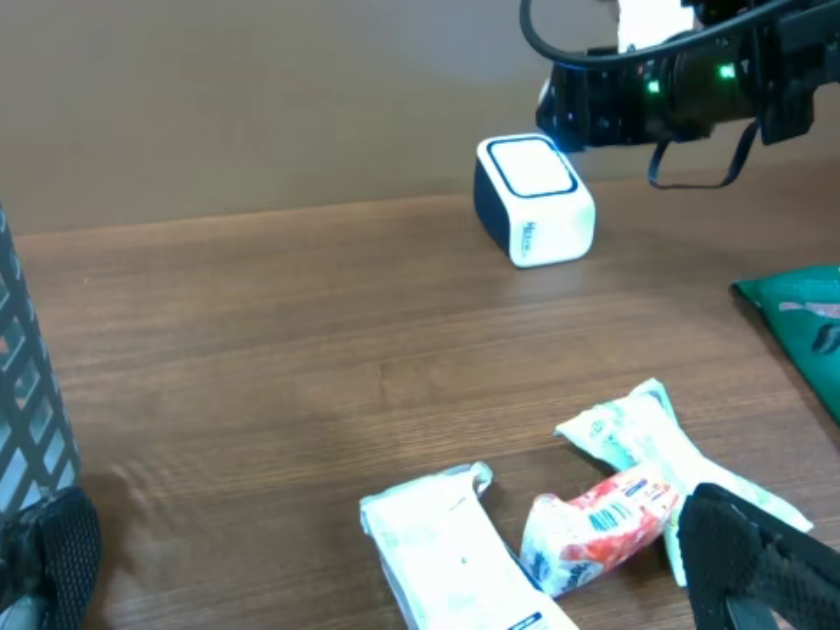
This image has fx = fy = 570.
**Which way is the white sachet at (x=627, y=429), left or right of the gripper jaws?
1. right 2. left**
1

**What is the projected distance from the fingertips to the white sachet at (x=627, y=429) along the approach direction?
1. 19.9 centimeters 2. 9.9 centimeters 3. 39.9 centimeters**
1

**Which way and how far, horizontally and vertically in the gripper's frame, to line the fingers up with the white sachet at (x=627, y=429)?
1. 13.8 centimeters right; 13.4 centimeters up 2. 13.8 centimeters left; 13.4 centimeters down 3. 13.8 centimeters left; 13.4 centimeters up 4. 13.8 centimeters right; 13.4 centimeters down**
4

